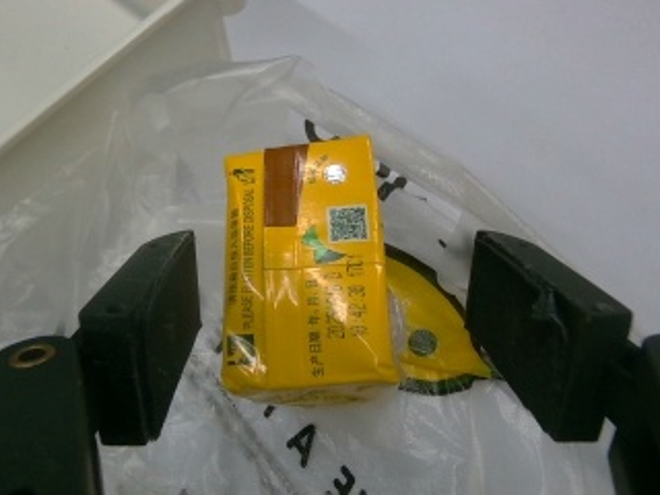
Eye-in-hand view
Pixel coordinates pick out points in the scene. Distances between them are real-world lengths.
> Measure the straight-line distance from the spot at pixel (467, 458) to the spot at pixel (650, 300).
10.7 cm
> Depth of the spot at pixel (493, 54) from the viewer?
25.8 cm
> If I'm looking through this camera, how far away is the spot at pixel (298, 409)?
19.6 cm
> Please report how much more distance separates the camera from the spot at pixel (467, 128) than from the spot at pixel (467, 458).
5.8 cm
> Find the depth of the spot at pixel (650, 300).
20.1 cm
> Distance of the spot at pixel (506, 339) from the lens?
8.8 cm
